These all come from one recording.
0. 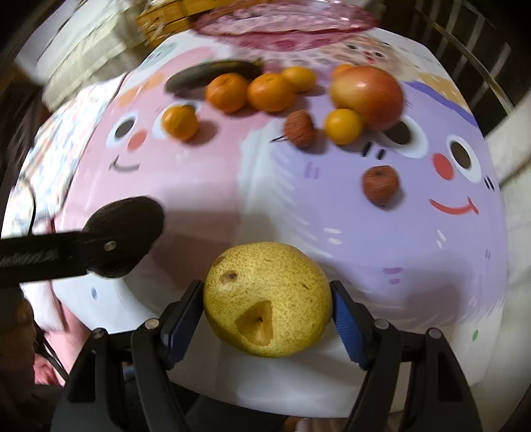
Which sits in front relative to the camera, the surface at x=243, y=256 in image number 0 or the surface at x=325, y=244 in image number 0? surface at x=243, y=256 in image number 0
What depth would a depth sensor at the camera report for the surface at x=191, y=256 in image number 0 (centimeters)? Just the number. 17.1
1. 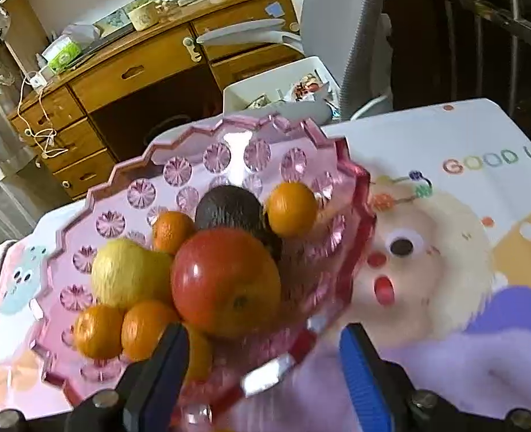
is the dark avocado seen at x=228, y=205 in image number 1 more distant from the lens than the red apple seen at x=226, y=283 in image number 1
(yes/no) yes
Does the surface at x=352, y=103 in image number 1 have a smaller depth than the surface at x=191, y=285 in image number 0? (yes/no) no
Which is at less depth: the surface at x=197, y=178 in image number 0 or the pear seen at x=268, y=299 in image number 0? pear seen at x=268, y=299 in image number 0
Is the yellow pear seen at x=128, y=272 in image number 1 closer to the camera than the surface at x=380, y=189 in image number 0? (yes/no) no
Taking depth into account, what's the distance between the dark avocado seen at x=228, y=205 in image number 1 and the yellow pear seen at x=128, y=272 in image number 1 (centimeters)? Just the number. 8.6
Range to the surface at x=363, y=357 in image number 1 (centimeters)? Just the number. 9.3
